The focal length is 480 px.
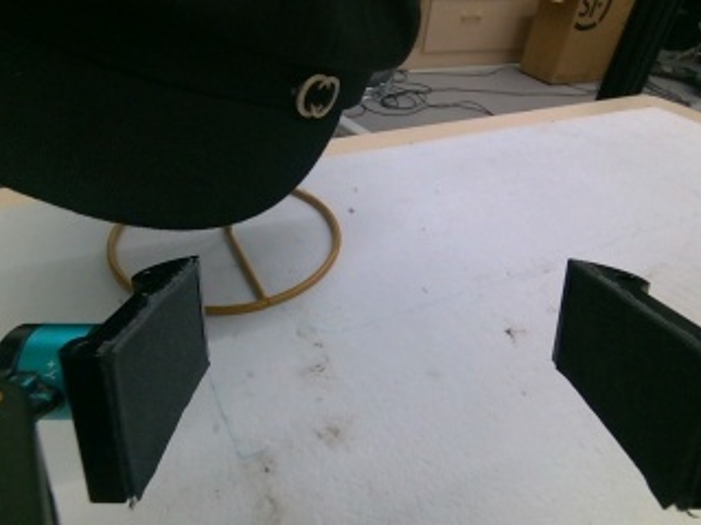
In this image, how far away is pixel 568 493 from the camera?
0.696 ft

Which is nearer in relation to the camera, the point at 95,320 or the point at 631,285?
the point at 631,285

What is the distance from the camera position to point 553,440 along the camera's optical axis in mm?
232

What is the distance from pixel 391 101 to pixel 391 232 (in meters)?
2.273

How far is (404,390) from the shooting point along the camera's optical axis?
24.8cm

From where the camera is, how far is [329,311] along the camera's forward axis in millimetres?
289

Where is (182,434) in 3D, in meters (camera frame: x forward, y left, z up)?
(0.218, 0.078, -0.080)

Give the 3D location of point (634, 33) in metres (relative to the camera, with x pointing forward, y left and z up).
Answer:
(1.418, -0.835, 0.675)

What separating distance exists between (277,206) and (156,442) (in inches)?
12.16

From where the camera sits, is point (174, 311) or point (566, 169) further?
point (566, 169)

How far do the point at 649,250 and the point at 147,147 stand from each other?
363 millimetres

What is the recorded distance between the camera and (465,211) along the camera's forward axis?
395 mm

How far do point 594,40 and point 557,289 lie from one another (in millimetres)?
3196

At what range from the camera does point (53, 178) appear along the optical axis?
17.2 cm

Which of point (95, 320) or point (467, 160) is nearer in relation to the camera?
point (95, 320)

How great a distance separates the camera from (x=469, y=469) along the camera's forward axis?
0.712 ft

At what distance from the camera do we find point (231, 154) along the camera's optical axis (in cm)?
19.6

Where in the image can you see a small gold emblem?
[316, 95]
